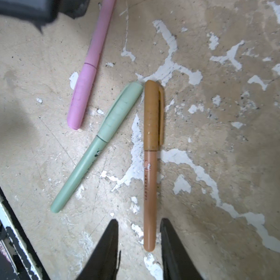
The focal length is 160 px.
**Please estimate how far the capped pale green pen @ (x=88, y=158) lies ahead of the gripper tips along its pointing axis.**
57 mm

**Advance the TCP 220 mm along its approach direction: would it remain short of the pink pen @ (x=87, y=75)?**
no

**Is the gap between the fingertips and the brown pen @ (x=150, y=174) smaller than 100 mm?**
yes

